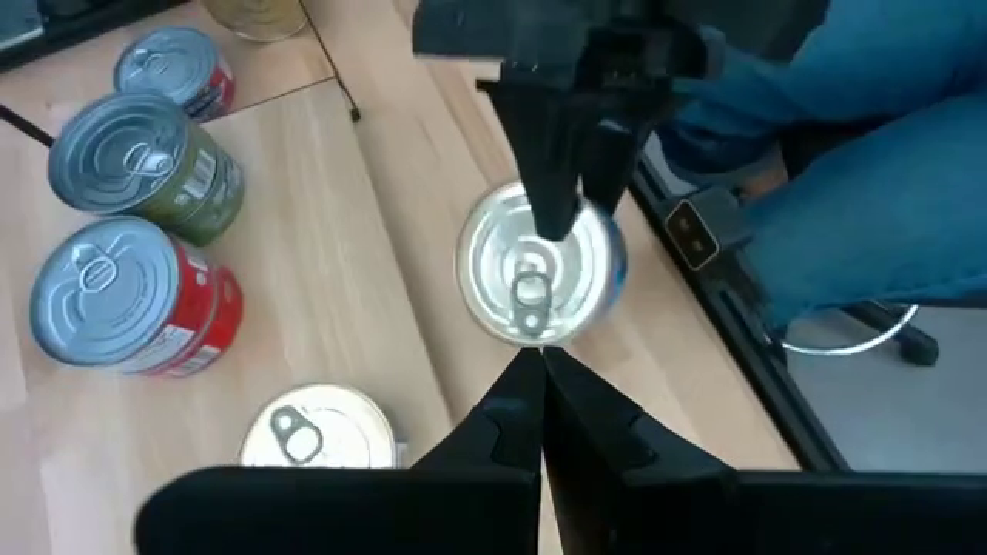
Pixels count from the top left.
Would the lid located at (104, 293) go between two walls 12 centimetres apart?
yep

How far is the lid located at (104, 293) from me, looking through this camera? Roughly is fine.
about 26 centimetres

Distance, the silver tin located at (540, 285) to the green-labelled tin located at (134, 161)? Roughly is fine.
about 25 centimetres

Which is the more distant of the green-labelled tin located at (134, 161) and the silver tin located at (540, 285)?
the green-labelled tin

